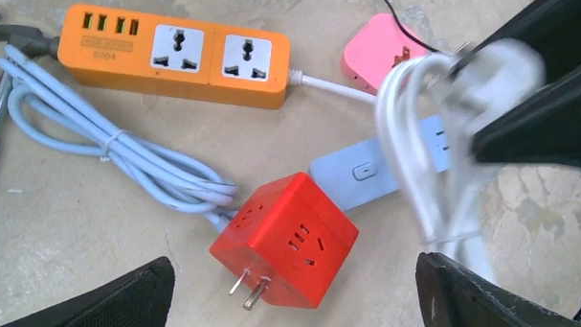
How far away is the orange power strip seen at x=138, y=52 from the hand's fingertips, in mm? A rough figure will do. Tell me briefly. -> Around 221 millimetres, I'd say.
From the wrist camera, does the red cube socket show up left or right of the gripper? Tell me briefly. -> left
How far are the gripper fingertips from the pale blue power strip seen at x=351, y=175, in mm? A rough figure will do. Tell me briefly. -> Something like 160 millimetres.
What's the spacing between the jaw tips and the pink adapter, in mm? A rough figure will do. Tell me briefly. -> Close to 245 millimetres.
